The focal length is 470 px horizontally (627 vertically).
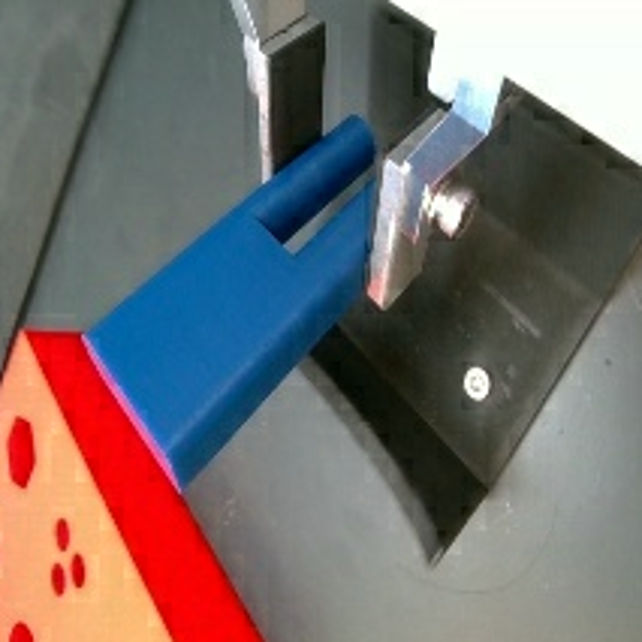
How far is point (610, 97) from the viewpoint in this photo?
0.065 m

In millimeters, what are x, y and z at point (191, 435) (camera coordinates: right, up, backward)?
(-29, -19, -104)

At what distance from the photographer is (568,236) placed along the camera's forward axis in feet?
0.575

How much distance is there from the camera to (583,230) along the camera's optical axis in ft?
0.556

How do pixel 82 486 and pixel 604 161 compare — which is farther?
pixel 82 486

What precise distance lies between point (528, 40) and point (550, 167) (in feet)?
0.358

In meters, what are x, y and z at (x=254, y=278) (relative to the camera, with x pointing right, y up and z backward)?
(-0.018, 0.008, -0.126)

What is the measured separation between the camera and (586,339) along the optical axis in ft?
0.610

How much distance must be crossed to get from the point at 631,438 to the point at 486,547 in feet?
0.212

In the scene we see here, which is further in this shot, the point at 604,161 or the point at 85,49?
the point at 85,49

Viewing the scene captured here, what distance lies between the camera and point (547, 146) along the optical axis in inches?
6.48

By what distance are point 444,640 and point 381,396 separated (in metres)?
0.088

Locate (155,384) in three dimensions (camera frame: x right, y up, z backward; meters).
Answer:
(-0.038, -0.011, -0.107)

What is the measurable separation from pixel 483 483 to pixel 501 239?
0.076m

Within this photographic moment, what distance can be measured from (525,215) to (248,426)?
164mm

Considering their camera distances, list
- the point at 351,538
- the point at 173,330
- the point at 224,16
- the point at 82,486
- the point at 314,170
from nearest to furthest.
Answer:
the point at 173,330
the point at 314,170
the point at 351,538
the point at 82,486
the point at 224,16

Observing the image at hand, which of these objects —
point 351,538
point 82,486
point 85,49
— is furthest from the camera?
point 85,49

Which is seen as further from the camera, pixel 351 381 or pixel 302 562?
pixel 302 562

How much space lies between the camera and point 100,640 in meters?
0.248

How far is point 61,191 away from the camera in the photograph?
0.357 m

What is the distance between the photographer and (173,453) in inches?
3.98

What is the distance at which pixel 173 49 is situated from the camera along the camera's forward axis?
1.009 ft

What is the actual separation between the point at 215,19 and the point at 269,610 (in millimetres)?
264
